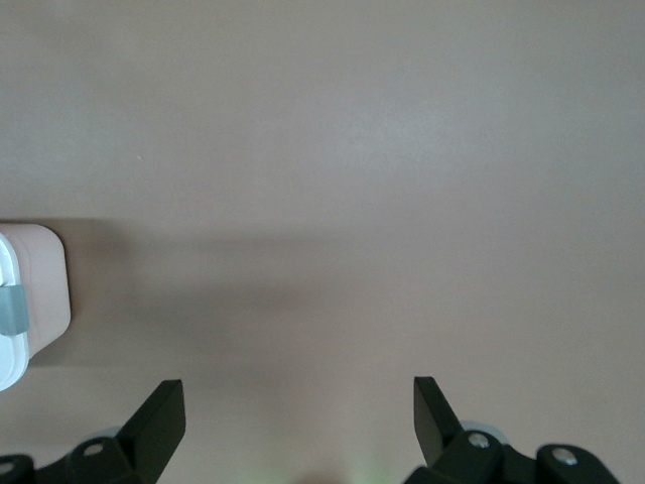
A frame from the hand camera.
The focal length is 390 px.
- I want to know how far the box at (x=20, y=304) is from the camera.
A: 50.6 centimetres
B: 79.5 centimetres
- A
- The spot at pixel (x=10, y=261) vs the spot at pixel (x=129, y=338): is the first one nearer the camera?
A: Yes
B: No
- A
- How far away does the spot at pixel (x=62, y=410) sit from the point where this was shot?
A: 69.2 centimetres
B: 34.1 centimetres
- A
